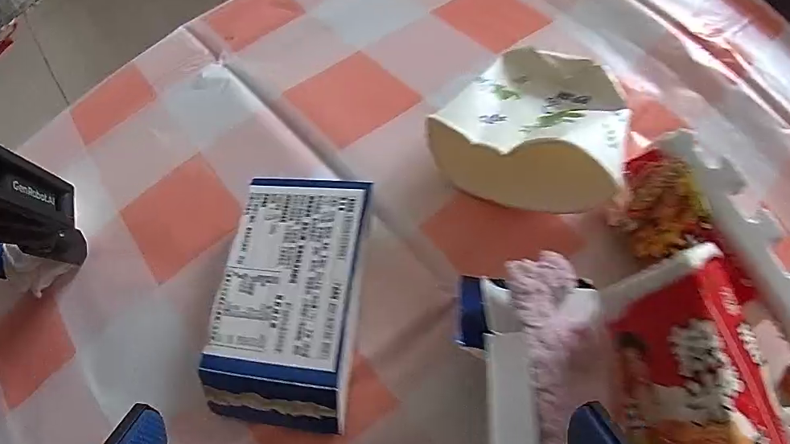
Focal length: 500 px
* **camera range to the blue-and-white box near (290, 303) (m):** 0.19
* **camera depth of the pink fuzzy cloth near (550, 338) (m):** 0.15
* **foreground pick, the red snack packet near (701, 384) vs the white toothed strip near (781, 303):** red snack packet
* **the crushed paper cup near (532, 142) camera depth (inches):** 7
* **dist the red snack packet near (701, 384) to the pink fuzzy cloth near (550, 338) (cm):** 5
